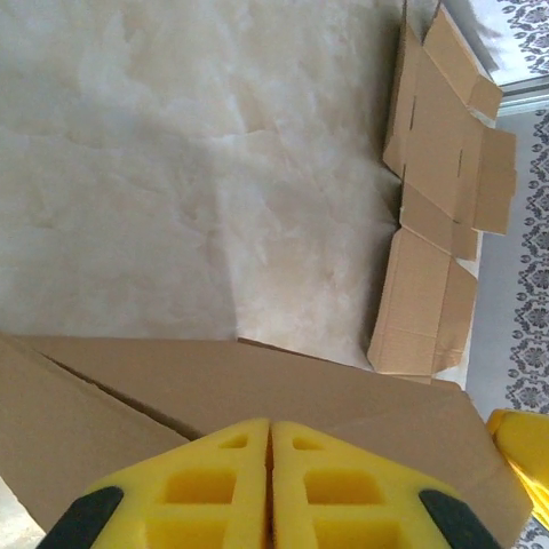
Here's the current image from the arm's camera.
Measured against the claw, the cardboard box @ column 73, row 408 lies left.
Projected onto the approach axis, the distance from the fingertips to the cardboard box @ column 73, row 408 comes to 3.4 cm.
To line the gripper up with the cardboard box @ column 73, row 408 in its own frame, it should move 5.9 cm left and 2.2 cm down.
